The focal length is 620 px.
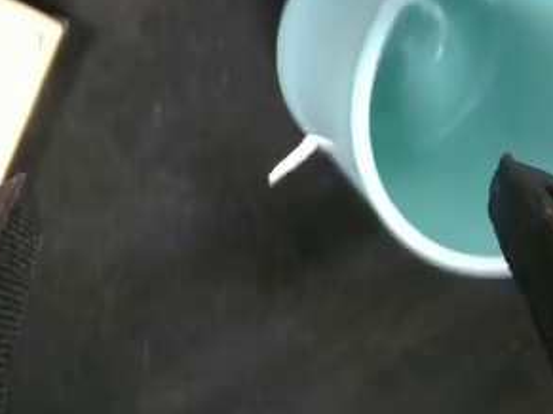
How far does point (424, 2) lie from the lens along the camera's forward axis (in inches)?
8.15

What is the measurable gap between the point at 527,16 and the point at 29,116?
0.501 ft

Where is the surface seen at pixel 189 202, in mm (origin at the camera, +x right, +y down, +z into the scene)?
(-31, -2, 214)

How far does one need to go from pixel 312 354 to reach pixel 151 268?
0.253 ft

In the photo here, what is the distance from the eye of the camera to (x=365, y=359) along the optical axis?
0.259m

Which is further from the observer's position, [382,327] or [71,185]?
[382,327]

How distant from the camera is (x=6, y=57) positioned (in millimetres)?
171

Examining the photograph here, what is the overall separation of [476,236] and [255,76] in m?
0.092

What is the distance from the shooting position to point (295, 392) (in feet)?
0.839

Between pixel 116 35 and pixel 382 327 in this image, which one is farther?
pixel 382 327

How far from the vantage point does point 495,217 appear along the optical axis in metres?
0.124

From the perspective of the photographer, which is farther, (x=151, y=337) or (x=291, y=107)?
(x=151, y=337)

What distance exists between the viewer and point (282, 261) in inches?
9.12

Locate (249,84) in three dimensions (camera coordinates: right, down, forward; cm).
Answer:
(-0.9, -4.1, 20.5)

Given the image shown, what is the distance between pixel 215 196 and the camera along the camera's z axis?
0.707ft

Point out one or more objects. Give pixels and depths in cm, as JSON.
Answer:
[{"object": "teal cup", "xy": [512, 59], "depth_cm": 19.4}]

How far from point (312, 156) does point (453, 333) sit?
0.104 meters

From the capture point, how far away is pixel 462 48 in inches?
8.30
